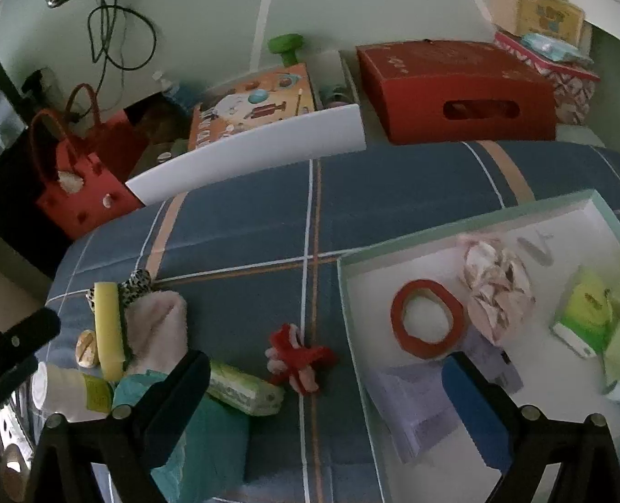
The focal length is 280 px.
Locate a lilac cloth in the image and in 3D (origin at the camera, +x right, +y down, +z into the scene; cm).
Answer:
(415,410), at (6.2, 9.4, 13.9)

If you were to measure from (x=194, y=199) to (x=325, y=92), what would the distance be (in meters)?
0.327

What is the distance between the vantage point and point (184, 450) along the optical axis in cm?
11.4

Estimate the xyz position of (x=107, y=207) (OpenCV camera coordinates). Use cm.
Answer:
(-41.6, -9.7, 46.7)

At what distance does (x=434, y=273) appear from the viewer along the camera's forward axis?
0.216 meters

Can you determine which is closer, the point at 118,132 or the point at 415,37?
the point at 118,132

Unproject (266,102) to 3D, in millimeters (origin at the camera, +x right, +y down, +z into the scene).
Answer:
(-75, -253, 426)

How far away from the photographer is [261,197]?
33.3 cm

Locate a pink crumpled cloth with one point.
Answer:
(497, 286)

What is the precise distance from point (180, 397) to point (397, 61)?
530 millimetres

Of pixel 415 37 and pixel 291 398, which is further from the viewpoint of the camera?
pixel 415 37

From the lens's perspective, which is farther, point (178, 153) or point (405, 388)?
point (178, 153)

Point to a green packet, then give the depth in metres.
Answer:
[245,389], 0.163 metres

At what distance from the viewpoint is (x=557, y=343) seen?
0.149m

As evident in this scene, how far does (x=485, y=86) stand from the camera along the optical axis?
328 mm

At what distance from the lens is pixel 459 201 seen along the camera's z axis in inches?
9.99

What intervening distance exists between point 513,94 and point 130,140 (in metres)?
0.698

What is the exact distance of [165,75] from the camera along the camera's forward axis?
20.44 inches

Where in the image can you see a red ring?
(426, 318)

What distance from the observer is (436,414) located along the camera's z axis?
0.444 feet

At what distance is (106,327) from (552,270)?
15.50 inches

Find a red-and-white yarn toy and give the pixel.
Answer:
[298, 359]
